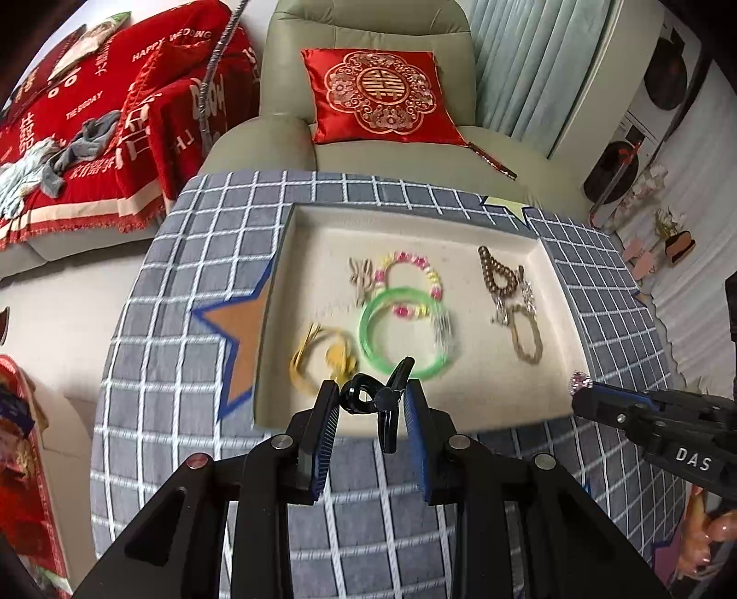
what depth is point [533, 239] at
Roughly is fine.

About 30 cm.

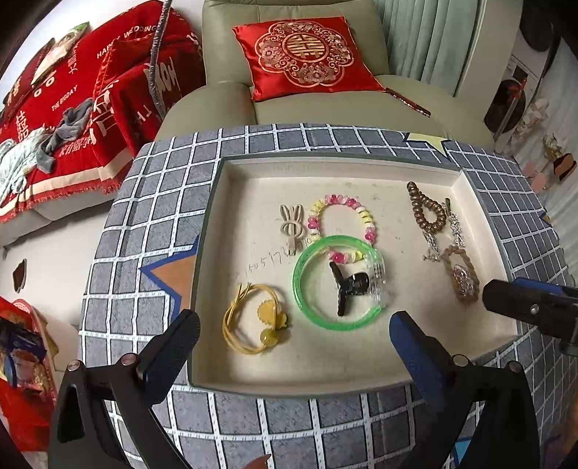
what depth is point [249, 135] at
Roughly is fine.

About 30 cm.

